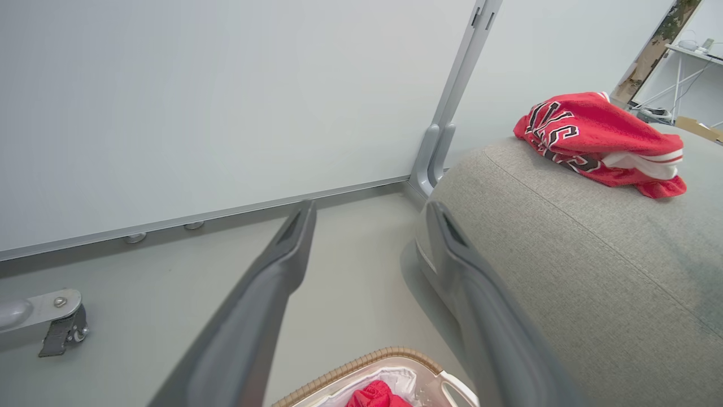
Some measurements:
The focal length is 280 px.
In this photo, of pixel column 341, row 168 and the pale wall panel located at column 197, row 102, the one closer to the camera is the pale wall panel located at column 197, row 102.
The estimated depth of pixel column 587, row 217 from the camera is 32cm.
A string stretched from pixel column 549, row 144 to the pale wall panel located at column 197, row 102 would measure 50cm.
